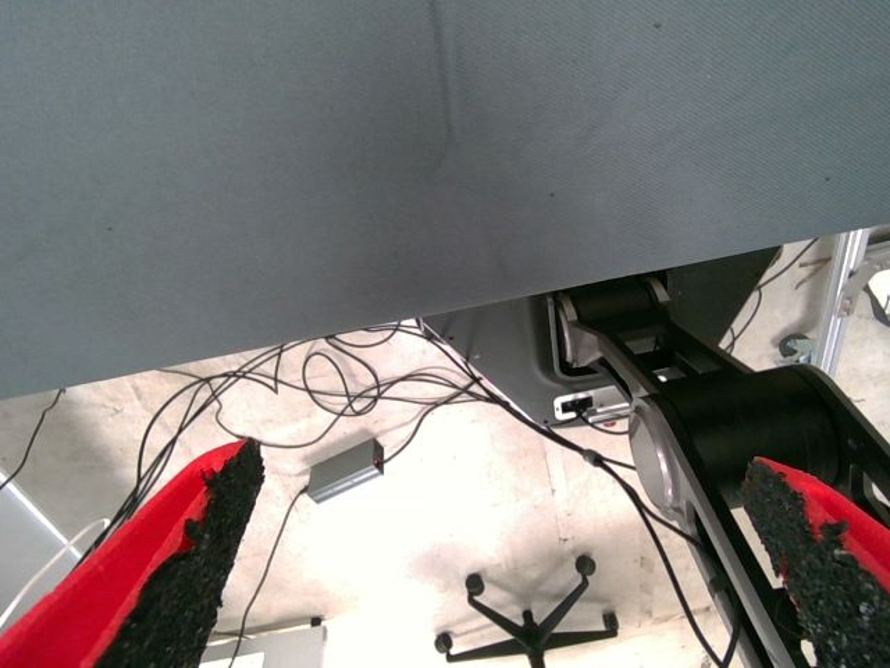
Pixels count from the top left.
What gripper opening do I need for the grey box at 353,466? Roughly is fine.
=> 10 cm.
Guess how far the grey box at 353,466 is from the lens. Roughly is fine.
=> 142 cm.
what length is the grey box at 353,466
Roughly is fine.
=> 22 cm.
